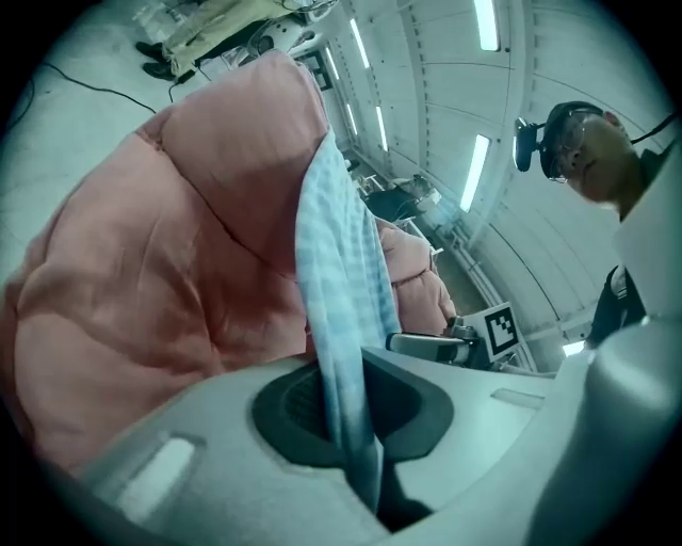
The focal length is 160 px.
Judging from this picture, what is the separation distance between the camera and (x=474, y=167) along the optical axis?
1.61 metres

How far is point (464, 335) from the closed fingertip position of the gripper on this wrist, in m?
0.17

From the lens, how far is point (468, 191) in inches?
76.46

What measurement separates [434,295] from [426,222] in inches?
152.59

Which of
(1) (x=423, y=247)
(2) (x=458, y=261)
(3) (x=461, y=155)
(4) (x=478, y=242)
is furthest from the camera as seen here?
(2) (x=458, y=261)

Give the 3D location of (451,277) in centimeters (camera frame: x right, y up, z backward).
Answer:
(215.7, -22.1, -291.2)

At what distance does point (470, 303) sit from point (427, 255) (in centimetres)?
296.9

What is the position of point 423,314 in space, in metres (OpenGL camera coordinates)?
(0.240, -0.143, -0.450)

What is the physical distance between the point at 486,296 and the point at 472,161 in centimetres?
225.8

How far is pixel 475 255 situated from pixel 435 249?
1139mm

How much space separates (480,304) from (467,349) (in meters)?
3.40

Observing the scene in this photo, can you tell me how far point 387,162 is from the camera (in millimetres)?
4629

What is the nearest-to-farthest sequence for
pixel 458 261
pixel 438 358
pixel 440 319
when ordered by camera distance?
1. pixel 438 358
2. pixel 440 319
3. pixel 458 261

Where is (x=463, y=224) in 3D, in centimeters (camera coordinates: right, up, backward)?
(246.2, 87.9, -286.0)

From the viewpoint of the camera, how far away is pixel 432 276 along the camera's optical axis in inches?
20.90

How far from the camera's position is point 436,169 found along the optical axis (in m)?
2.89

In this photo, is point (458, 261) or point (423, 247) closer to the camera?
point (423, 247)

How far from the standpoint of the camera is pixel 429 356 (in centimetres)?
17.0

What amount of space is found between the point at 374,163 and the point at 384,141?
1599 millimetres

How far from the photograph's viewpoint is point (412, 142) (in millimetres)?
3099

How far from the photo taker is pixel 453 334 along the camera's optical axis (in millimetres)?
197

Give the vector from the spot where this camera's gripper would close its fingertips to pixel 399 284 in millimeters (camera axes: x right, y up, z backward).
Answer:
(166, -2, -386)

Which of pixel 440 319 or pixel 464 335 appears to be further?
pixel 440 319

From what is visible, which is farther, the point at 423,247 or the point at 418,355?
the point at 423,247

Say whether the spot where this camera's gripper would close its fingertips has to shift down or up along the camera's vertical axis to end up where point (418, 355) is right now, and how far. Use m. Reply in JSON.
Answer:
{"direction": "down", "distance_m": 0.057}

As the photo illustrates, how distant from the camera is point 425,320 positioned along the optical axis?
44.0 centimetres
